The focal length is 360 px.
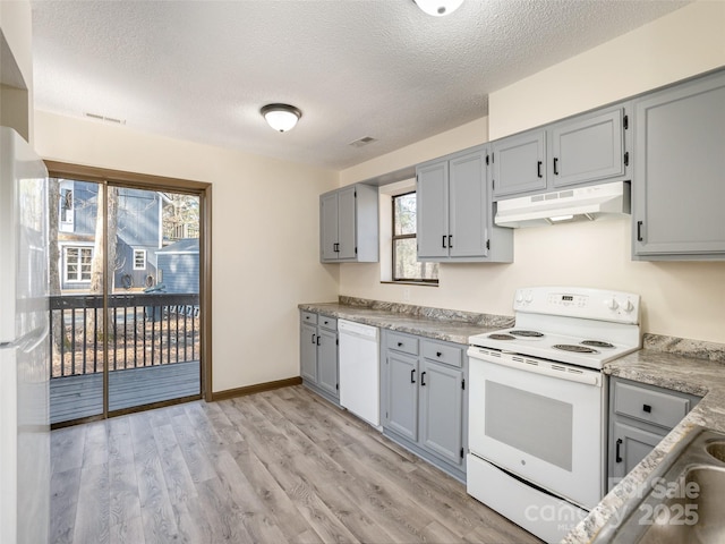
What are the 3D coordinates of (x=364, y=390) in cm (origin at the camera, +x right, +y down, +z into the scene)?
(2, 107, 323)

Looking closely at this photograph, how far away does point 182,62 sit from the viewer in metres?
2.25

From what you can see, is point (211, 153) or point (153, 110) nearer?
point (153, 110)

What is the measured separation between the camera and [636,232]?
1.87 meters

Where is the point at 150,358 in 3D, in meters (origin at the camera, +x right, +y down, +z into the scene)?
(-2.39, 0.97, 4.04)

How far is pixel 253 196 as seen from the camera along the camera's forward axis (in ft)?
13.4

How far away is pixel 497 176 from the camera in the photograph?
2.49 m

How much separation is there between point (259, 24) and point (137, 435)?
323cm

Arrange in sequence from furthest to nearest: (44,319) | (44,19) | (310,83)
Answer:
(310,83), (44,19), (44,319)

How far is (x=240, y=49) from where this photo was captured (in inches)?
83.0

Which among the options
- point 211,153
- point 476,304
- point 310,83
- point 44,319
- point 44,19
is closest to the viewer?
point 44,319

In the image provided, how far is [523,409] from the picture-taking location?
198 centimetres

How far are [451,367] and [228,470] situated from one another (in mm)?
1711

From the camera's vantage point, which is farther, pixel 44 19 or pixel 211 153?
pixel 211 153

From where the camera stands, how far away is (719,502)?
2.85ft

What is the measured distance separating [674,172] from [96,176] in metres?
4.19

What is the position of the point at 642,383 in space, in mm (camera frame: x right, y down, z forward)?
(1239, 493, 1587)

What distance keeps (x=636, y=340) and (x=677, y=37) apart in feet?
5.16

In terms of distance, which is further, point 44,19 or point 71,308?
point 71,308

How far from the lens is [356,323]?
10.9 ft

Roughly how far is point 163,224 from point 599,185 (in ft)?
12.4

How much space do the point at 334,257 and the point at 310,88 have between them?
2.07m

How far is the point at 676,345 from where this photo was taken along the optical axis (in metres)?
1.93
